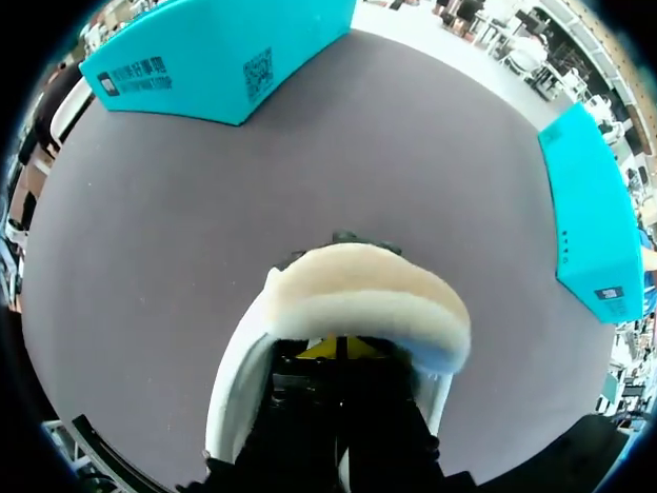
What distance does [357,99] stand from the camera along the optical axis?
0.648 ft

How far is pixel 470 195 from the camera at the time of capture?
18.0cm

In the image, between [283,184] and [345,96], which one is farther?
[345,96]

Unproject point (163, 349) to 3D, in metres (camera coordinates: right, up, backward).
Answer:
(-0.134, -0.079, -0.126)

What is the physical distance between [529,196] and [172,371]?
42.6cm

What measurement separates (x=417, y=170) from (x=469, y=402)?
22.1cm

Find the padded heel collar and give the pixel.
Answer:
(359,300)

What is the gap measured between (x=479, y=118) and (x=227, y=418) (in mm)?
383

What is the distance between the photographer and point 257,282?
14.6 centimetres

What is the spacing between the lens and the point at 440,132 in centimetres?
19.8

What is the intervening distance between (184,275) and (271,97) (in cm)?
19.0

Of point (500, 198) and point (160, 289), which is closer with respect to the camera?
point (160, 289)

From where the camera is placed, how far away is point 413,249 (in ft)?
0.529

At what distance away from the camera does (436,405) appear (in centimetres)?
5.6

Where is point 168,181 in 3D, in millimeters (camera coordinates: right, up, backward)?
(-148, 60, -160)

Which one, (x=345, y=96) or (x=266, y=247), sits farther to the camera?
(x=345, y=96)

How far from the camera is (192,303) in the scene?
0.453 ft

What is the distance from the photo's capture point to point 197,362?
0.418ft
